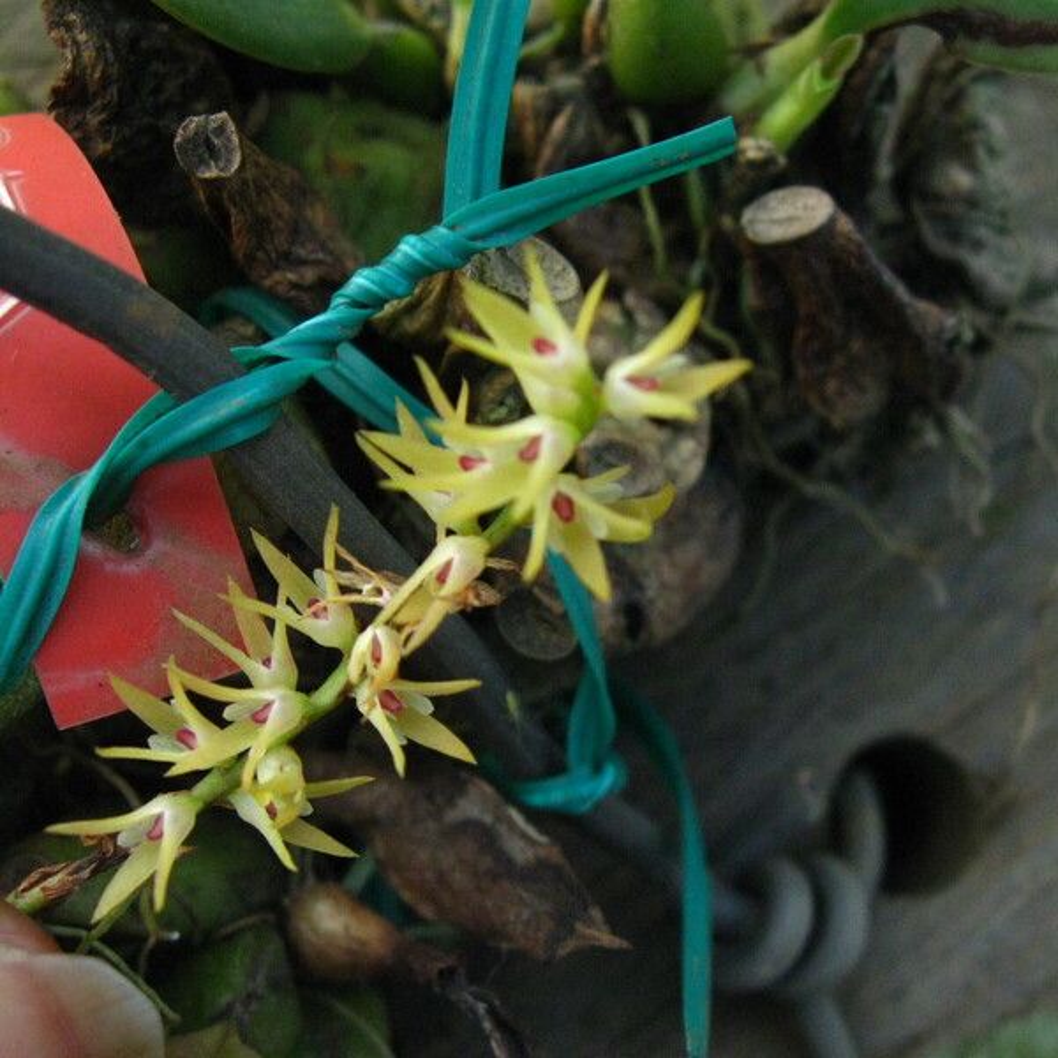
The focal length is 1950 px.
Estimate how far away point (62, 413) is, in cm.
17.8
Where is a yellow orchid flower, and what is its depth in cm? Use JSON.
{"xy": [475, 466], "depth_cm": 15.6}
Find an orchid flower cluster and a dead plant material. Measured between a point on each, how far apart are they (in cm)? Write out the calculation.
Orchid flower cluster: pixel (417, 600), depth: about 16.1 cm
Dead plant material: pixel (469, 859), depth: about 20.5 cm
Gap in the image plane: about 2.9 cm
Depth gap = 20.5 - 16.1 = 4.4 cm
Straight-line distance = sqrt(gap in the image plane^2 + depth gap^2) = sqrt(2.9^2 + 4.4^2) = 5.3 cm
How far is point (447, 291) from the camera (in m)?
0.19
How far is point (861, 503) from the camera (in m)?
0.26
